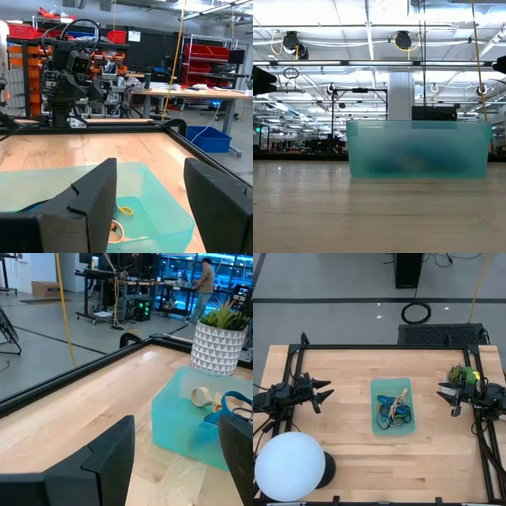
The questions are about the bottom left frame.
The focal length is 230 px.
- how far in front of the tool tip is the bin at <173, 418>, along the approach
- about 6.5 in
